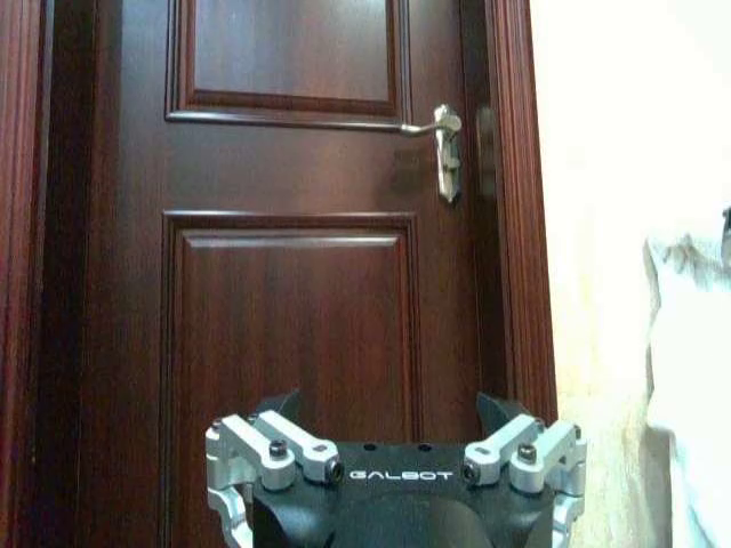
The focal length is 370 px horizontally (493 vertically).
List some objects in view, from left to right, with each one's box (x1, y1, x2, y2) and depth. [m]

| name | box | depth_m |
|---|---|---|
| dark brown wooden door | [78, 0, 481, 547] | 0.661 |
| white cloth | [648, 218, 731, 547] | 0.671 |

